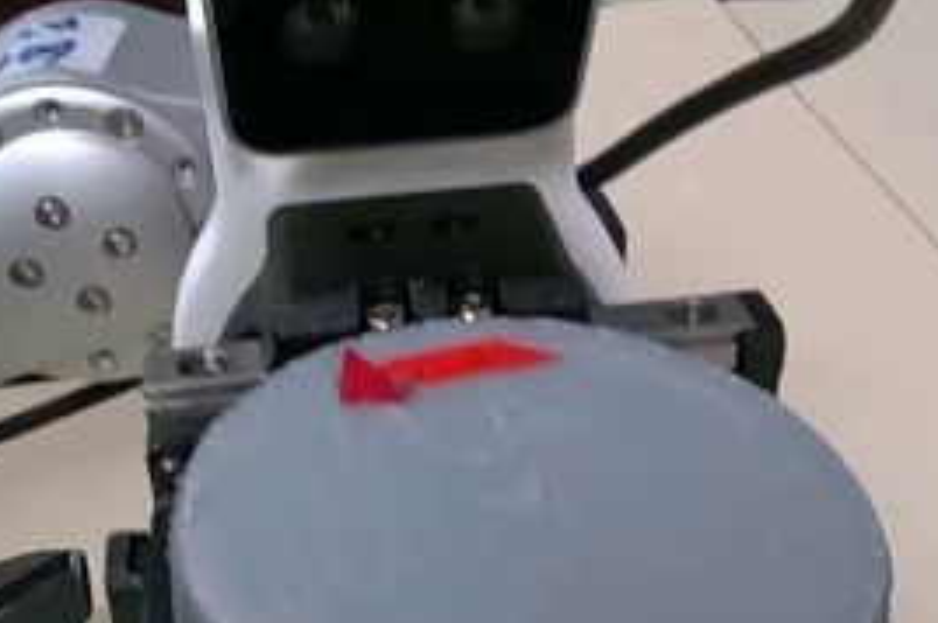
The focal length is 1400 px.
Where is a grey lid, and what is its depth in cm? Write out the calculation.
Position in the image: (544, 621)
Edges: (176, 596), (887, 596)
Apparent size = 887 - 176 = 711 px
Actual size ≈ 4.4 cm
Depth = focal length * actual size / apparent size = 1400 * 4.4 / 711 = 8.7 cm
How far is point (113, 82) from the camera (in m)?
0.222
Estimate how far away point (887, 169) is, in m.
0.570
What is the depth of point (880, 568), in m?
0.089
